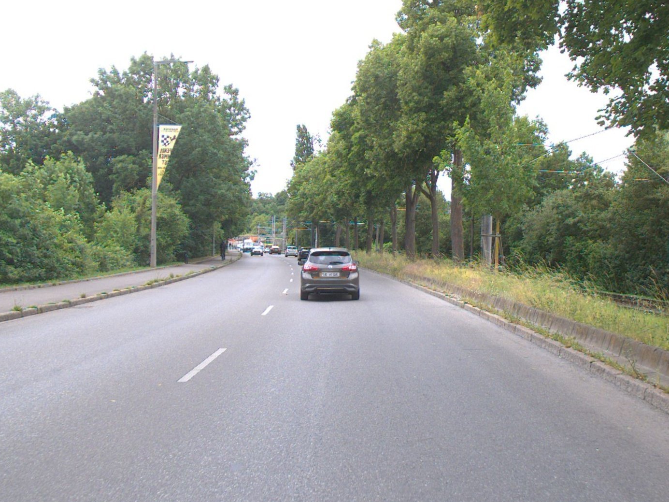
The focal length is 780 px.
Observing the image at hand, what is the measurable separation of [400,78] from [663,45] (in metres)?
23.9

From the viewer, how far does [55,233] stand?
2844cm

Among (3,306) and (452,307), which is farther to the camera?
(452,307)

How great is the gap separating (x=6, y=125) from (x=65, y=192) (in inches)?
1599

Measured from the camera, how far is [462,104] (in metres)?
33.0

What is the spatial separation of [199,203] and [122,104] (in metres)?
9.84

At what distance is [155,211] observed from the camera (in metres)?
44.2

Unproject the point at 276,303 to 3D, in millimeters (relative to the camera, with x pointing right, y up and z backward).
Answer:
(-1616, -1390, -21939)

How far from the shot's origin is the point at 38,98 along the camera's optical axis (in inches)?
2848

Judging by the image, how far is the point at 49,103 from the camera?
72848mm

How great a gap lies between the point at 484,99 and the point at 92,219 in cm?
2146

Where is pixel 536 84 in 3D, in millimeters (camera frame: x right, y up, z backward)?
(9140, 7176, -34761)

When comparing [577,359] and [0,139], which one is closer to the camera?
[577,359]

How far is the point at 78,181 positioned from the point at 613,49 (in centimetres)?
3169

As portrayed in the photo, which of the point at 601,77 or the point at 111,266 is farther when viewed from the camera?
the point at 111,266

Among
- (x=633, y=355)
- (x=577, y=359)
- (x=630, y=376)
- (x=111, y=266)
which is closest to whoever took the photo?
(x=630, y=376)

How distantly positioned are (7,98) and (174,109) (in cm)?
1758

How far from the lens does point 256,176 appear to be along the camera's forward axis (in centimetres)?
7091

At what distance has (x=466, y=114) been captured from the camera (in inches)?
1291

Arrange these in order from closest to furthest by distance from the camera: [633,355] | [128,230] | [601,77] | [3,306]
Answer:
[633,355]
[601,77]
[3,306]
[128,230]

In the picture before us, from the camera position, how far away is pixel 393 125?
36.6 m

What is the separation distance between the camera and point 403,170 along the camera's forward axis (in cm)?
3734

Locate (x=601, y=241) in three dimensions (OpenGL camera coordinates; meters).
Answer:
(17.50, 0.61, -50.23)
